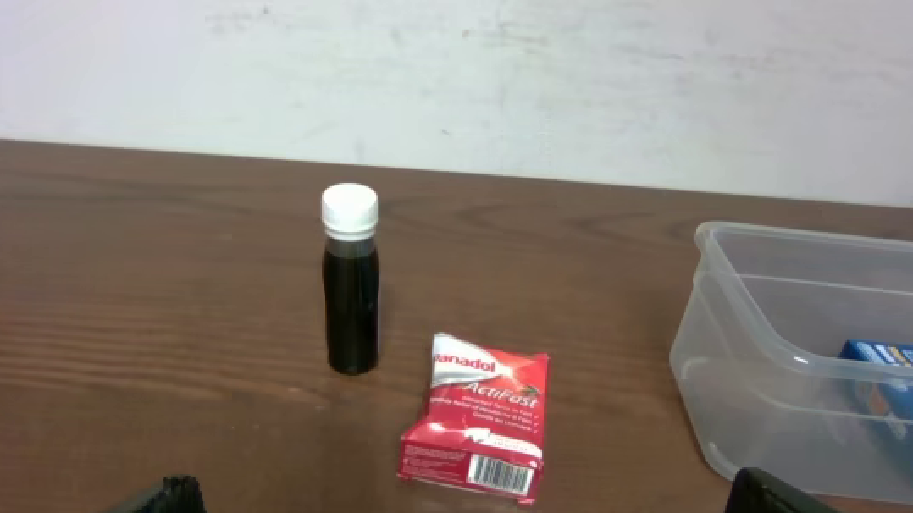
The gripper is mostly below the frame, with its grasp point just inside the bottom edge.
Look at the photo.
fingers to the white cap at [349, 200] forward along the gripper's axis ... 21.3 centimeters.
fingers to the container at [800, 290] forward along the gripper's axis ... 23.5 centimeters.
the container at [800, 290] horizontal side vs hand ... Right.
sideways offset of the white cap at [349, 200] from fingertips ... 5.3 centimeters left.
